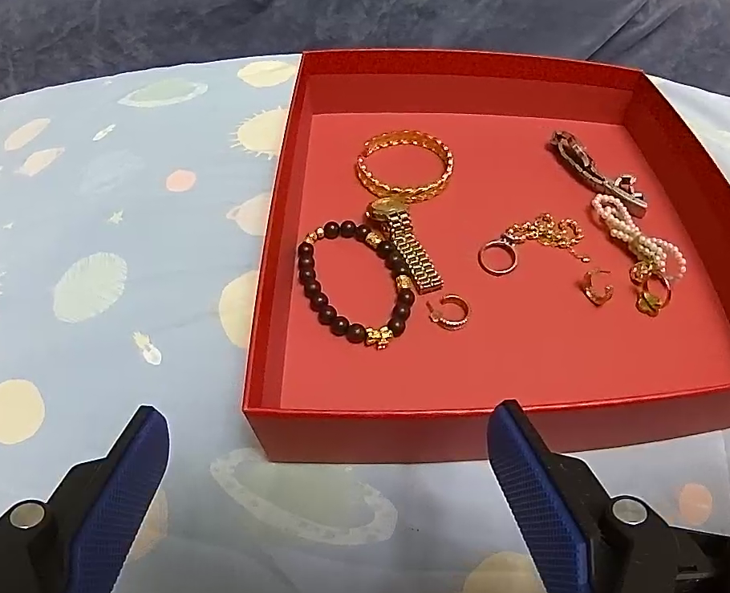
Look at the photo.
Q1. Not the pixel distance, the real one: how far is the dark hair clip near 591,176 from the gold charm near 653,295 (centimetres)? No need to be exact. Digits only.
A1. 9

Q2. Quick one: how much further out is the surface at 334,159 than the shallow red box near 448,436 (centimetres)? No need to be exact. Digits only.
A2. 13

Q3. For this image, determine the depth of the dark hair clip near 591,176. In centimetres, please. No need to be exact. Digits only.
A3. 28

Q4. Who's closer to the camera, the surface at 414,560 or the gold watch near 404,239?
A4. surface at 414,560

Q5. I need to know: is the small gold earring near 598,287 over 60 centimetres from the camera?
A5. no

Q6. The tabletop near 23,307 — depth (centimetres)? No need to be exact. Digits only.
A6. 23

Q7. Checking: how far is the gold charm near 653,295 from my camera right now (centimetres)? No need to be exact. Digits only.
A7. 23

